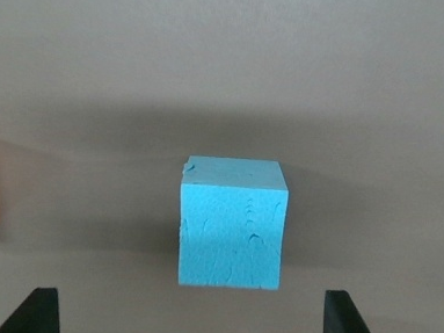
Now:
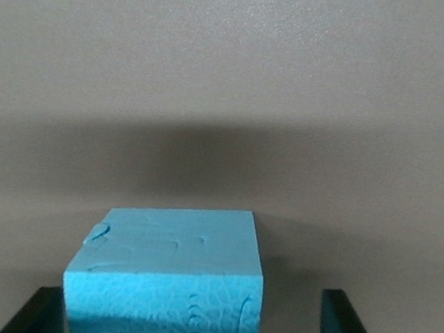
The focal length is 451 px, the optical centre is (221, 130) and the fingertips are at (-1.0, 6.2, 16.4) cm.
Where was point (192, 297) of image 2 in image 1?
[249, 200]
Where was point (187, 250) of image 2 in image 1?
[243, 178]
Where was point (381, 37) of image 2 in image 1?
[366, 56]
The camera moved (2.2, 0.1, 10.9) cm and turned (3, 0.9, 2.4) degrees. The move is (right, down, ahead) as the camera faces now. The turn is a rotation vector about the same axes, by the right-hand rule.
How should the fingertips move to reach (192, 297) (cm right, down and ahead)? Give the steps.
Same point in image 1: (249, 200)
Lens distortion: small
Without the rotation = (249, 200) rotated by (-3, -0.9, -2.4) degrees = (246, 223)
Disparity in y = 223 − 297 = -74 px
Pixels from centre = 223 − 130 = 93 px
Depth = (focal length × move down − pixels from centre × move ahead) ÷ disparity = (451 × 0.1 − 93 × 10.9) ÷ (-74) = (45.1 − 1013.7) ÷ (-74) = -968.6 ÷ (-74) = 13.1 cm
Right of the camera = (x − centre x) × depth ÷ focal length = (192 − 221) × 13.1 ÷ 451 = -0.8 cm
Down from the camera = (y − centre y) × depth ÷ focal length = (297 − 130) × 13.1 ÷ 451 = 4.9 cm
Offset = (right, down, depth) − fingertips = (-0.8, 4.9, 13.1) − (-1.0, 6.2, 16.4) = (0.2, -1.3, -3.3) cm
Between the fingers? maybe
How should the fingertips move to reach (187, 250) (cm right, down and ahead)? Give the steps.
Same point in image 1: (243, 178)
Lens distortion: small
Without the rotation = (243, 178) rotated by (-3, -0.9, -2.4) degrees = (239, 201)
Disparity in x = 239 − 187 = 52 px
Pixels from centre = 239 − 221 = 18 px
Depth = (focal length × move right − pixels from centre × move ahead) ÷ disparity = (451 × 2.2 − 18 × 10.9) ÷ 52 = (992.2 − 196.2) ÷ 52 = 796 ÷ 52 = 15.3 cm
Right of the camera = (x − centre x) × depth ÷ focal length = (187 − 221) × 15.3 ÷ 451 = -1.2 cm
Down from the camera = (y − centre y) × depth ÷ focal length = (250 − 130) × 15.3 ÷ 451 = 4.1 cm
Offset = (right, down, depth) − fingertips = (-1.2, 4.1, 15.3) − (-1.0, 6.2, 16.4) = (-0.2, -2.1, -1.1) cm
Between the fingers? no
